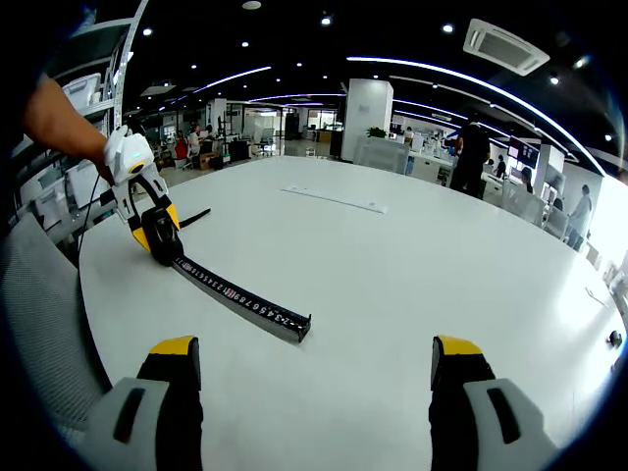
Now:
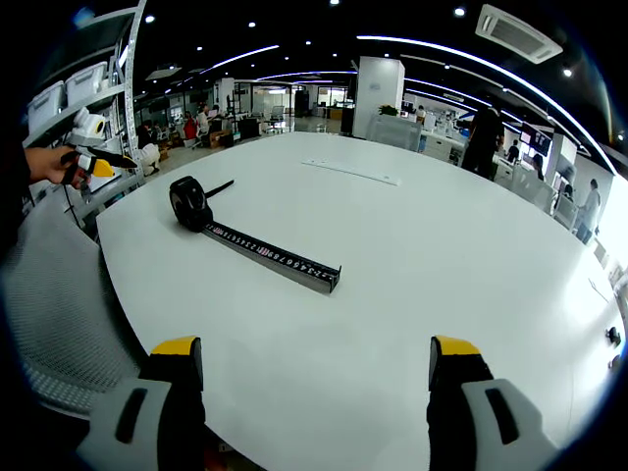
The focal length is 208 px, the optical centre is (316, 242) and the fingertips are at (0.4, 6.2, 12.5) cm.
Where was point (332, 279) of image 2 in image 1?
[301, 329]
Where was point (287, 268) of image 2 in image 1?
[252, 314]
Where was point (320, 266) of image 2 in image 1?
[288, 313]
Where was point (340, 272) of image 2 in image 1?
[310, 320]
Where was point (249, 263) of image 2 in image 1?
[216, 305]
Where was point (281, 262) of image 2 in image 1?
[246, 306]
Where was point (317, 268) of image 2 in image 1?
[285, 315]
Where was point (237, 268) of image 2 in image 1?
[205, 309]
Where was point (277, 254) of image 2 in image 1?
[243, 297]
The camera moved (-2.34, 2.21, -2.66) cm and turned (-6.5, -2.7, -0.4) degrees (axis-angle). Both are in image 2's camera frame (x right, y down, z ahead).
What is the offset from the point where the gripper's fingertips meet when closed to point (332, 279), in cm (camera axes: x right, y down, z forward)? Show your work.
Match in image 1: (301, 329)
Lens distortion: too large to triangulate
Estimated depth ≈ 22.4 cm
Right of the camera = (x − centre x) × depth ÷ focal length = (332 − 316) × 22.4 ÷ 208 = 1.7 cm
Down from the camera = (y − centre y) × depth ÷ focal length = (279 − 242) × 22.4 ÷ 208 = 4.0 cm
Offset = (right, down, depth) − fingertips = (1.7, 4.0, 22.4) − (0.4, 6.2, 12.5) = (1.3, -2.2, 9.9) cm
Between the fingers? no
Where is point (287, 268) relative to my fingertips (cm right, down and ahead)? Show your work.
Match in image 1: (252, 314)
Lens distortion: too large to triangulate
Estimated depth ≈ 24.7 cm
Right of the camera ≈ -3.6 cm
Down from the camera ≈ 3.1 cm
Offset = (right, down, depth) − fingertips = (-3.6, 3.1, 24.7) − (0.4, 6.2, 12.5) = (-4.0, -3.1, 12.2) cm
Between the fingers? no
